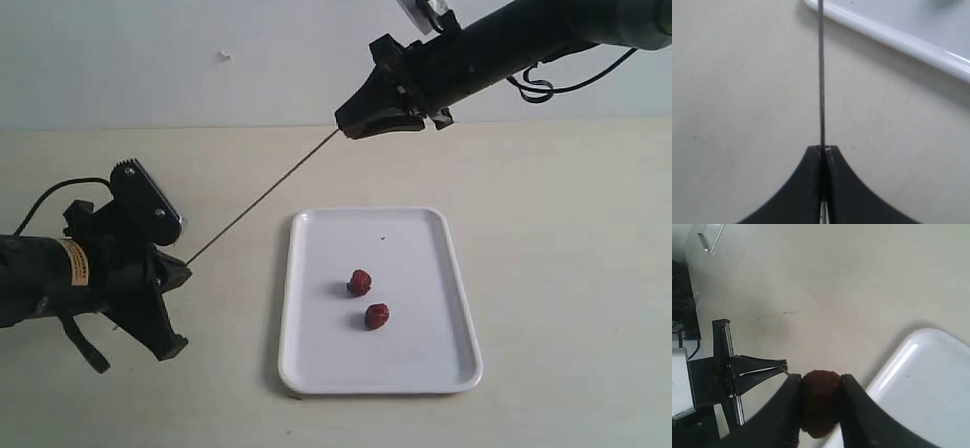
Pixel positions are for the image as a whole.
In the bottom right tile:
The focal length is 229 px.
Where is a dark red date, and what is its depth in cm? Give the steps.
Location: (821, 404)
Opposite edges: (819, 438), (823, 371)
Size in the image = √((823 - 819)² + (438 - 371)²) = 67 px
Actual size ≈ 2.9 cm
Distance from the camera = focal length · actual size / size in the image = 229 · 2.9 / 67 = 9.9 cm
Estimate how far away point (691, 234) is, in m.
1.57
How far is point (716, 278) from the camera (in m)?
0.91
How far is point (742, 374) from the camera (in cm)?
28.8
